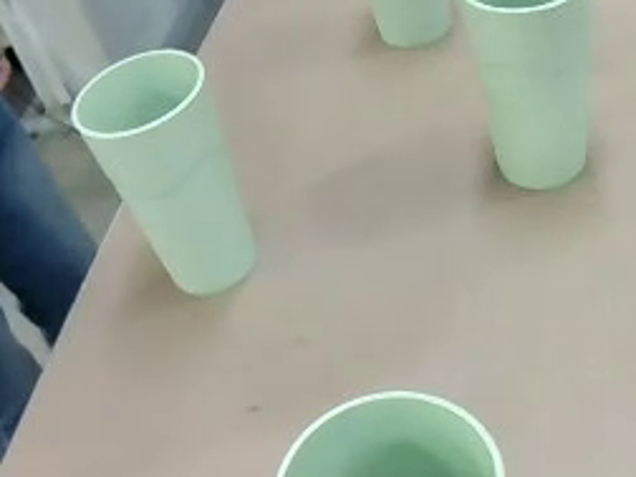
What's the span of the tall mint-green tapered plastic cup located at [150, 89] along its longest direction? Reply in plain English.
That's around 17.6 cm.
